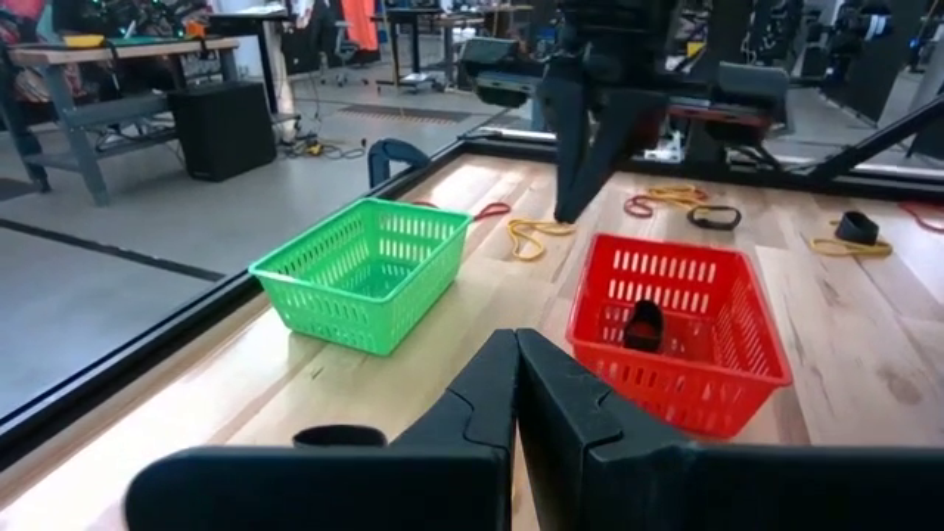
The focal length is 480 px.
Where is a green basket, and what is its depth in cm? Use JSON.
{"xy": [356, 279], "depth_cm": 42.5}
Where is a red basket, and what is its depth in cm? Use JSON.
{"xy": [702, 382], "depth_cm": 24.8}
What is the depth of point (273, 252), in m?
0.345
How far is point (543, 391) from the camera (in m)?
0.078
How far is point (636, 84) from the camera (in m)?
0.263
